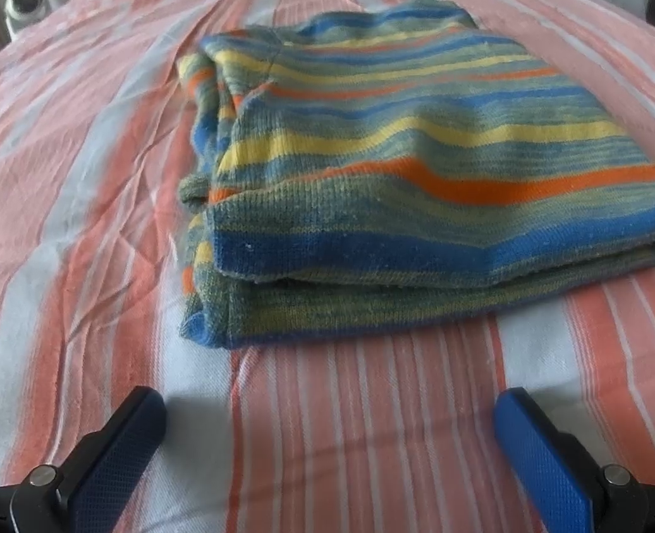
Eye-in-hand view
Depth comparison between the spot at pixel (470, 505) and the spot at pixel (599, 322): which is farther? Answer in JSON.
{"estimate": "spot at pixel (599, 322)"}

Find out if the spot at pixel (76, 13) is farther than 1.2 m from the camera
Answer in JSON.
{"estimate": false}

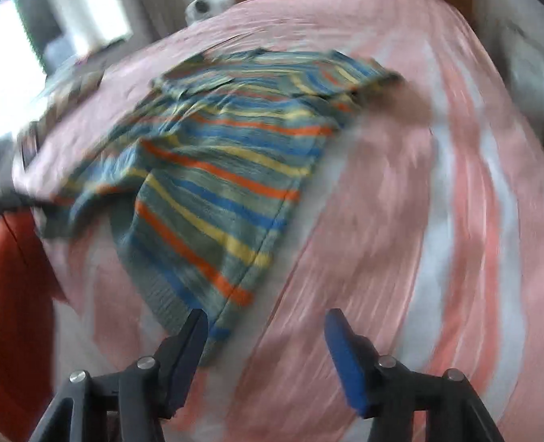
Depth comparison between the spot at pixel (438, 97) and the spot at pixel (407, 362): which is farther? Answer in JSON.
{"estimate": "spot at pixel (438, 97)"}

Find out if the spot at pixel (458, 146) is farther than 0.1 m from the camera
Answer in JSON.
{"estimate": true}

